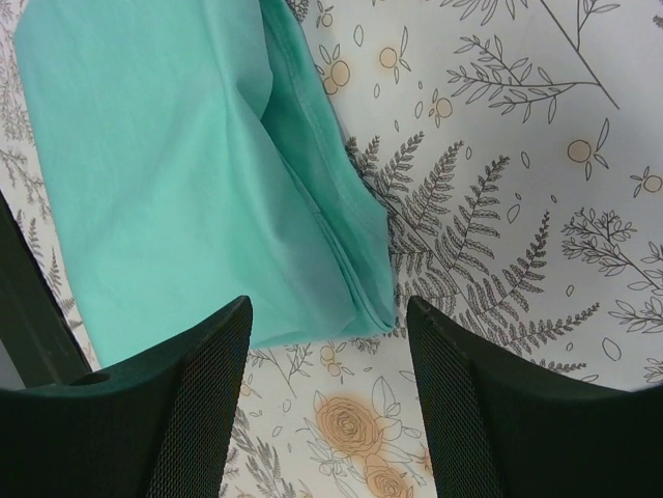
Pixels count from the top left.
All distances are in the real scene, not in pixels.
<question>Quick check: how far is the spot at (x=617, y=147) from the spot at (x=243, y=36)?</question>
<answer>148 millimetres</answer>
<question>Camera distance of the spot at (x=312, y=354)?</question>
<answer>241 millimetres</answer>
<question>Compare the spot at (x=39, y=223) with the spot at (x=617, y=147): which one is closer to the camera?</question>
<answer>the spot at (x=617, y=147)</answer>
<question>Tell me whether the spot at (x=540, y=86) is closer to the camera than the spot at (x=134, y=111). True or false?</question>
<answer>true</answer>
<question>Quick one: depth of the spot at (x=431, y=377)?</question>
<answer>113 millimetres</answer>
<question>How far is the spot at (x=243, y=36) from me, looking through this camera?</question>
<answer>157 millimetres</answer>
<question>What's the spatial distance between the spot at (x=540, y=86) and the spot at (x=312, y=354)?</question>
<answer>176 millimetres</answer>
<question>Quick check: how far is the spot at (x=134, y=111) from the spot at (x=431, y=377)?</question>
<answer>197 millimetres</answer>
